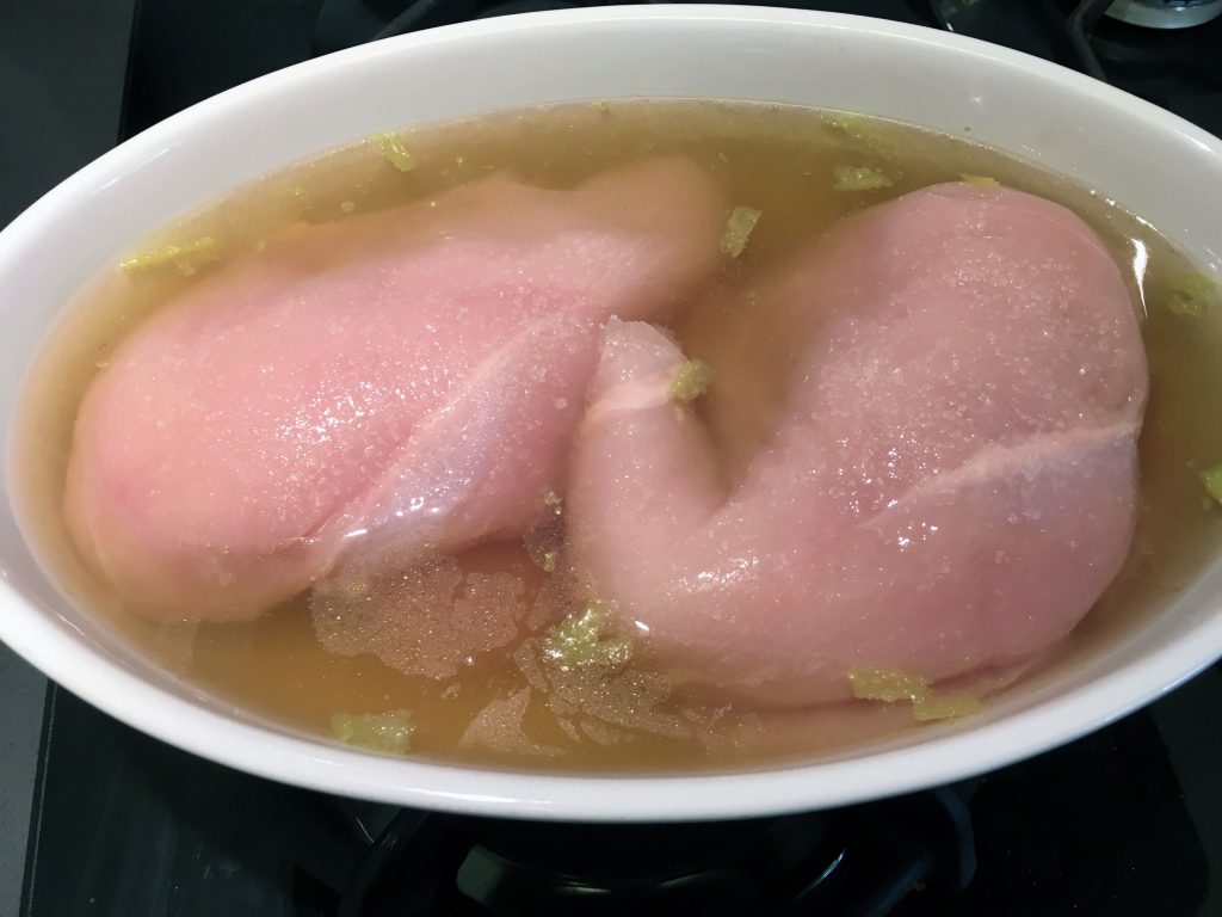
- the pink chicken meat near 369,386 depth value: 29.7 centimetres.
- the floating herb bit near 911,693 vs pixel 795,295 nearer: The floating herb bit near 911,693.
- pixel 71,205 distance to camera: 32.0 centimetres.
